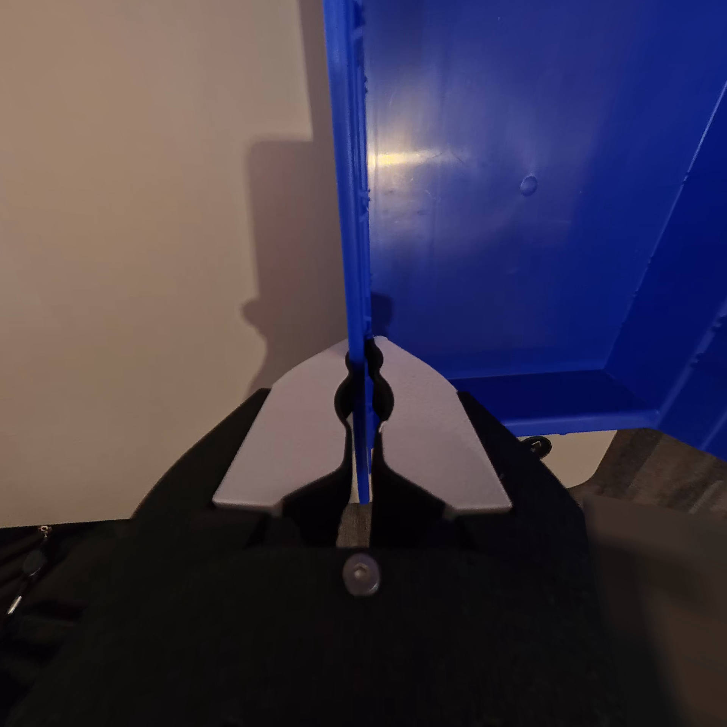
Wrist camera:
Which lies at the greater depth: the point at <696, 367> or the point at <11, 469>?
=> point at <11, 469>
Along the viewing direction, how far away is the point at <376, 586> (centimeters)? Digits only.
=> 4.9
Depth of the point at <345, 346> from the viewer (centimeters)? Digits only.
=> 11.8
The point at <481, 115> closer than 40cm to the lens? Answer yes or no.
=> Yes.
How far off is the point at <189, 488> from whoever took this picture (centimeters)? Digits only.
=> 6.6
